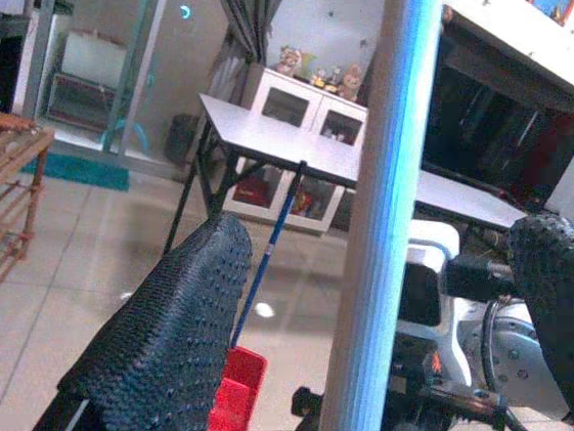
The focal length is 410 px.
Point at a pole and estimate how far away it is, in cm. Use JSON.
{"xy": [385, 212], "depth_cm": 8.0}
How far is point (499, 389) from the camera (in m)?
0.265
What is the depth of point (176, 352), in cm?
6.4
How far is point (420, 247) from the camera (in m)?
0.201
